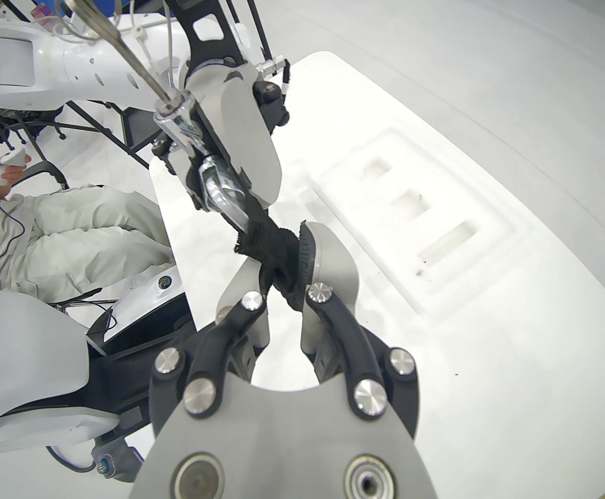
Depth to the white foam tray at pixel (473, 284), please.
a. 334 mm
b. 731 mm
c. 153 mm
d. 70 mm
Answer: a
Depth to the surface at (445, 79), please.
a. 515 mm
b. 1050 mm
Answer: b
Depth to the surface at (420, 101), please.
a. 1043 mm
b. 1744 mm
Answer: a
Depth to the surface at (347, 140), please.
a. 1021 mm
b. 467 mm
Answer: b
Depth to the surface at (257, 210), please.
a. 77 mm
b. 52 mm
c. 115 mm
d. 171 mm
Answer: c
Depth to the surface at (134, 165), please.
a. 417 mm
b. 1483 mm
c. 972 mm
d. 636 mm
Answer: b
